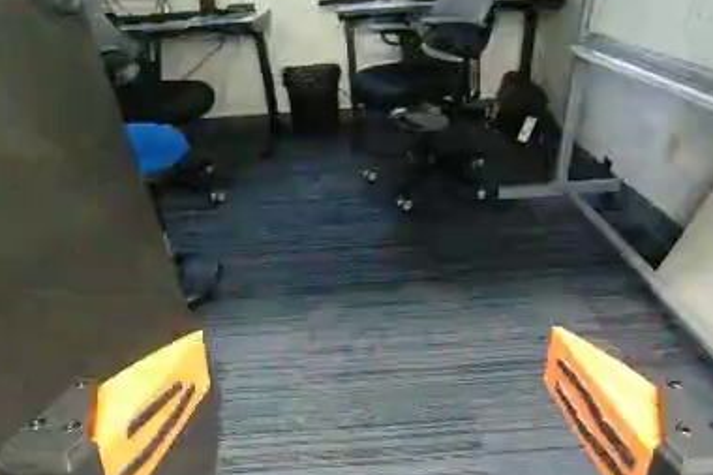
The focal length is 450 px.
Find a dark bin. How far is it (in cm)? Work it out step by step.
Position in the image: (312, 83)
Opposite edges: (289, 99), (336, 99)
Span in pixels = 336 − 289 = 47 px
True span ≈ 29.7 cm
Depth = focal length × true span ÷ span in pixels = 450 × 29.7 ÷ 47 = 284.4 cm
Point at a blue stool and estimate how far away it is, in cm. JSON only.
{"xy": [158, 147], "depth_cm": 129.2}
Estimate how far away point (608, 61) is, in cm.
143.2
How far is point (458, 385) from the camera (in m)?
1.19
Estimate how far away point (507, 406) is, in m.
1.13
